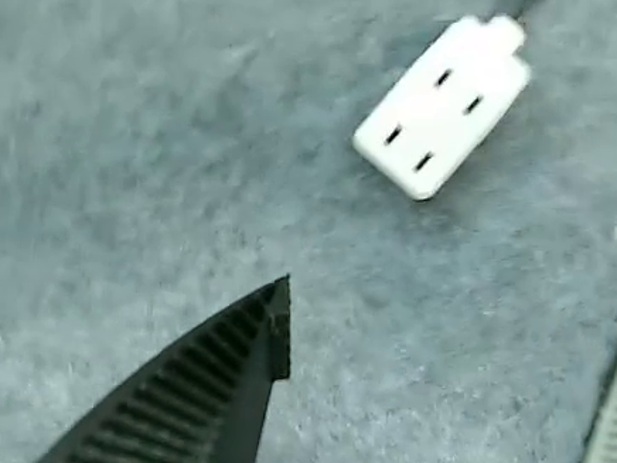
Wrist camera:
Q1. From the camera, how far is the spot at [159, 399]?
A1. Estimated at 9.6 cm.

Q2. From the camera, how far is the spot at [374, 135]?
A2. Estimated at 18.6 cm.

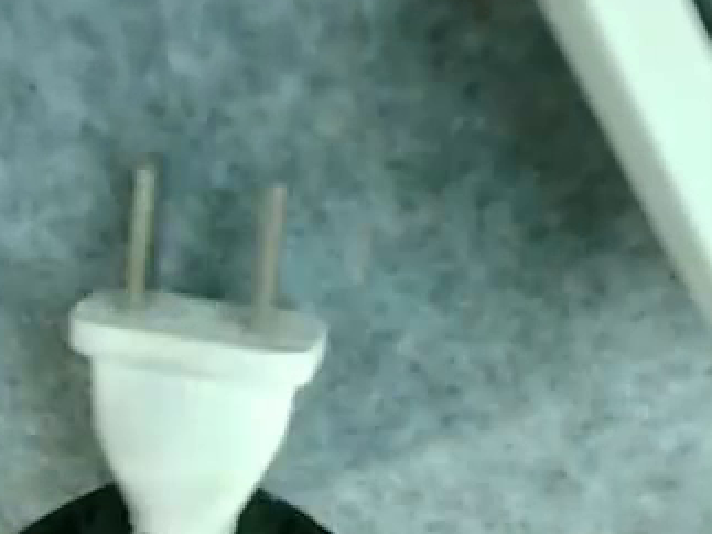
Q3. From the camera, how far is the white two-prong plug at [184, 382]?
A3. Estimated at 9.4 cm.

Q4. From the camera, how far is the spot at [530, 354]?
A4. Estimated at 10.7 cm.

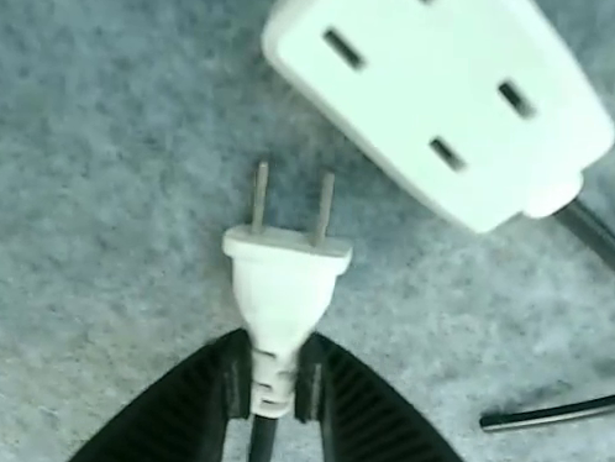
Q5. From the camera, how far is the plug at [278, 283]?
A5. Estimated at 10.7 cm.

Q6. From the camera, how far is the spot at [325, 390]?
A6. Estimated at 10.5 cm.

